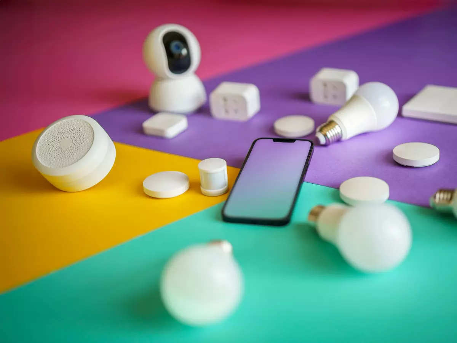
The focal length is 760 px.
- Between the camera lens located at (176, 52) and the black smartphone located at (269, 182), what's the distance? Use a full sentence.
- The 3D distance between the camera lens located at (176, 52) and the black smartphone located at (269, 182) comes to 10.3 in.
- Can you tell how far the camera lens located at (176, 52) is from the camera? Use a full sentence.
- The camera lens located at (176, 52) appears at a camera distance of 36.7 in.
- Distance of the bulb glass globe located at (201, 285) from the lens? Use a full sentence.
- The picture puts the bulb glass globe located at (201, 285) at a depth of 23.5 in.
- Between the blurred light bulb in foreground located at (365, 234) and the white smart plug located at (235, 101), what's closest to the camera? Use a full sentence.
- Between the blurred light bulb in foreground located at (365, 234) and the white smart plug located at (235, 101), the lens is nearest to the blurred light bulb in foreground.
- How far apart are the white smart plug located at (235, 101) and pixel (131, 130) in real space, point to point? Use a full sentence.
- The distance from the white smart plug located at (235, 101) to pixel (131, 130) is 5.2 in.
